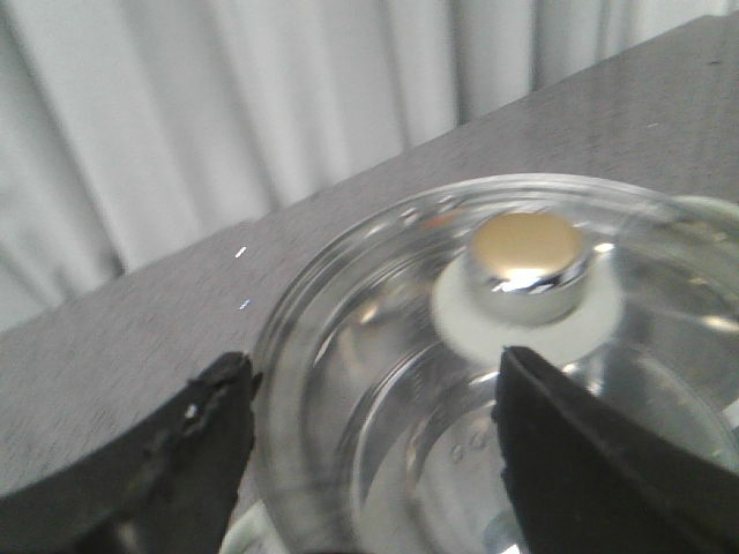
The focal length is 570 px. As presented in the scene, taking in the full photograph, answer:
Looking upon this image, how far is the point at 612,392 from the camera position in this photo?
31.1cm

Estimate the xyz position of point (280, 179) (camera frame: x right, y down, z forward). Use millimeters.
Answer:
(-98, -81, 619)

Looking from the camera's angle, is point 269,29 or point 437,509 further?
point 269,29

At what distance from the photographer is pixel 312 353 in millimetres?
278

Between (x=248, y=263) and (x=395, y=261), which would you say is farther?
(x=248, y=263)

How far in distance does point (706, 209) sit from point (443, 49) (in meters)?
0.386

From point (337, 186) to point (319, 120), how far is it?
0.250 ft

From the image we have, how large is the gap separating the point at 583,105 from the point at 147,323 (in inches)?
20.70

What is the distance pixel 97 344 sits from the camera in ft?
1.652

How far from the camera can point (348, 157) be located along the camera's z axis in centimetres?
62.8

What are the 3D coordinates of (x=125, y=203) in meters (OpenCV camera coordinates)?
(-0.232, -0.047, 0.543)

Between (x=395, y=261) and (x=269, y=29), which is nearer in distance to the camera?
(x=395, y=261)

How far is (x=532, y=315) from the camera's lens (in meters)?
0.199

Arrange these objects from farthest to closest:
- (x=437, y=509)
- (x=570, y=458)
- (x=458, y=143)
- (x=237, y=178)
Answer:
(x=458, y=143) → (x=237, y=178) → (x=437, y=509) → (x=570, y=458)

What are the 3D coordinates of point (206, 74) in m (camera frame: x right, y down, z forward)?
(-0.151, -0.165, 0.526)

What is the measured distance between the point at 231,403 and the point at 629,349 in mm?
282

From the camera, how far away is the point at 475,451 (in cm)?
31.2

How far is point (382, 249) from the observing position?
319 mm

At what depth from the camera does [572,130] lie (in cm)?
62.7

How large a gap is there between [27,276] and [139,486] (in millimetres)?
562

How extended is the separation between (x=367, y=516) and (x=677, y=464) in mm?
244

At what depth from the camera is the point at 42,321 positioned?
541 millimetres

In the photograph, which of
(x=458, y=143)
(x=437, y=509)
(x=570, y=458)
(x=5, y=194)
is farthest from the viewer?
(x=458, y=143)
